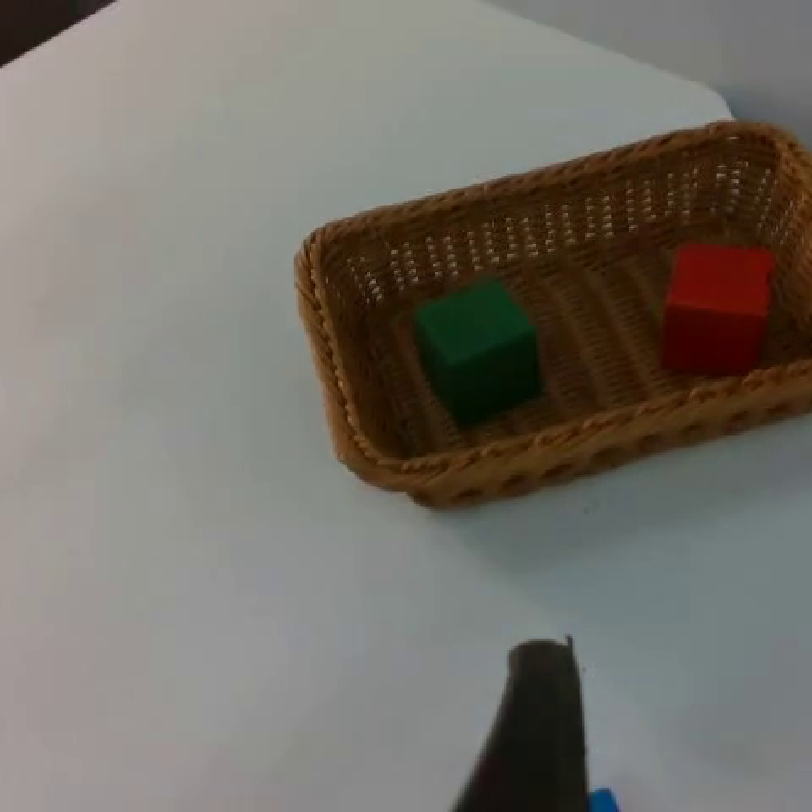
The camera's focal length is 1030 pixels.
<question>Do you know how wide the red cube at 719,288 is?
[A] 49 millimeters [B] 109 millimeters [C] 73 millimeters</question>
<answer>A</answer>
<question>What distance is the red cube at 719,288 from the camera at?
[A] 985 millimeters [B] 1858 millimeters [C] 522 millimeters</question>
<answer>C</answer>
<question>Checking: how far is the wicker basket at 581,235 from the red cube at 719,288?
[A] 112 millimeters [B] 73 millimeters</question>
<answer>A</answer>
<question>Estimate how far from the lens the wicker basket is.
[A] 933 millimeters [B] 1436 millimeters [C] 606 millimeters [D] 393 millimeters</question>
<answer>C</answer>
